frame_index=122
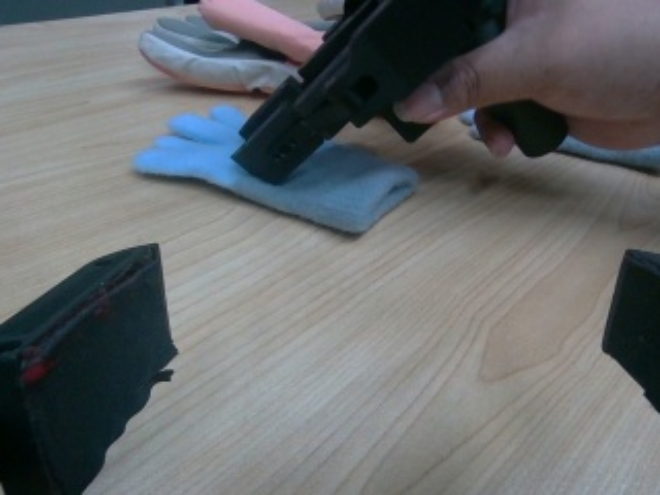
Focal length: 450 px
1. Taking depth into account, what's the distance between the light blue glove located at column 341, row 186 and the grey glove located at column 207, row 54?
151 millimetres
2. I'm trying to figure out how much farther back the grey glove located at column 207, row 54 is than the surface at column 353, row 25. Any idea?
90 millimetres
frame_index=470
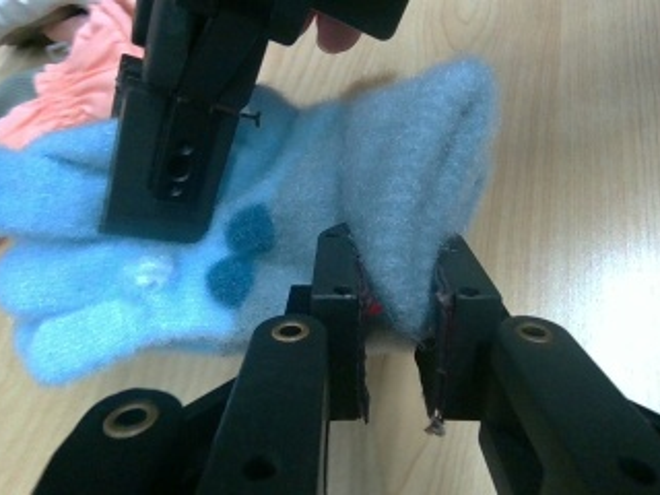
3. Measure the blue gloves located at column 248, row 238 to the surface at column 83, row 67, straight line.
179 millimetres
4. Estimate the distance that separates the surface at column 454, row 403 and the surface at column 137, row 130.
84 millimetres
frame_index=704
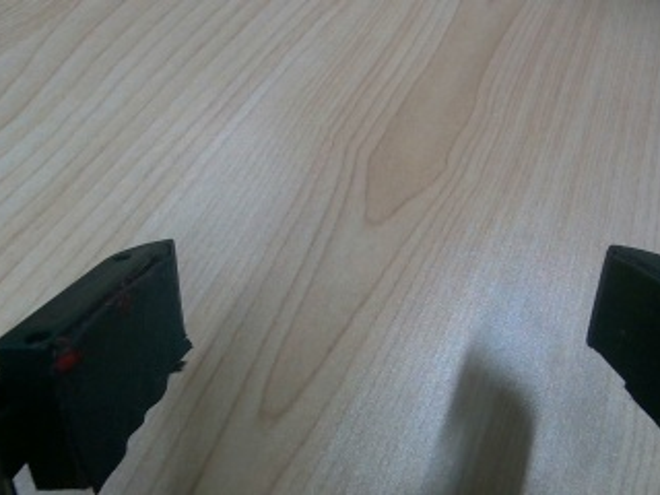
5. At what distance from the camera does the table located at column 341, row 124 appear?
145 millimetres
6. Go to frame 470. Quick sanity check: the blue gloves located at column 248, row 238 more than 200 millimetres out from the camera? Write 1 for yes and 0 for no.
0
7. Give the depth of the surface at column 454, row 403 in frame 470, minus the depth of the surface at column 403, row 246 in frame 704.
-44 millimetres
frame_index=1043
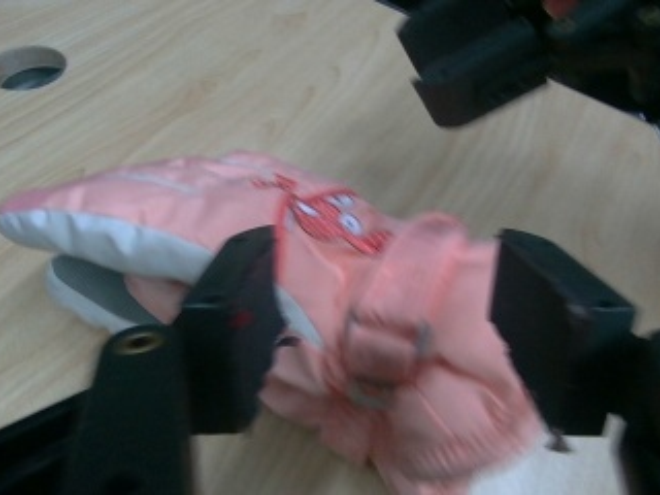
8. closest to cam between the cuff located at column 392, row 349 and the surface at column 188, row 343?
the surface at column 188, row 343
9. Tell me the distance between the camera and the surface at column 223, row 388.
76 millimetres
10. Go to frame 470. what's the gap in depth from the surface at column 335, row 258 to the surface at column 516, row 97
115 millimetres
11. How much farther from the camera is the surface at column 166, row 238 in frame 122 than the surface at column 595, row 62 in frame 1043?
47 millimetres
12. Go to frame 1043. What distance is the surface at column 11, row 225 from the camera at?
185 millimetres
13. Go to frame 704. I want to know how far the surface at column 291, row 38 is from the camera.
164 millimetres
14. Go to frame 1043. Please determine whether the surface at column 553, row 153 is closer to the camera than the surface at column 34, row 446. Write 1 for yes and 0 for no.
0
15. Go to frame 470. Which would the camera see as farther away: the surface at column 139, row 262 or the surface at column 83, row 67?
the surface at column 83, row 67
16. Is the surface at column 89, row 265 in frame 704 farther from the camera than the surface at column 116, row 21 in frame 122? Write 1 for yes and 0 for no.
0
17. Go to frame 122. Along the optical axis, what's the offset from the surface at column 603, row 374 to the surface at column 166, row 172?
72 millimetres
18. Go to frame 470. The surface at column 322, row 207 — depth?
102 millimetres
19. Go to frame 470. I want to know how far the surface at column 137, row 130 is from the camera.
95 millimetres
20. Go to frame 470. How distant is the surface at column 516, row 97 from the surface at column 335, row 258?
160 millimetres
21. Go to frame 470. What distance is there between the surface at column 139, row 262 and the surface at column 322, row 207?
41 millimetres
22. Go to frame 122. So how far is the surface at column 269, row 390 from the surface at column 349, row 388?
25 millimetres
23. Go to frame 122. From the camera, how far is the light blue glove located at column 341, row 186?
209 millimetres
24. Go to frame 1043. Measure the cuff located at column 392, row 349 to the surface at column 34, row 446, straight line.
91 millimetres
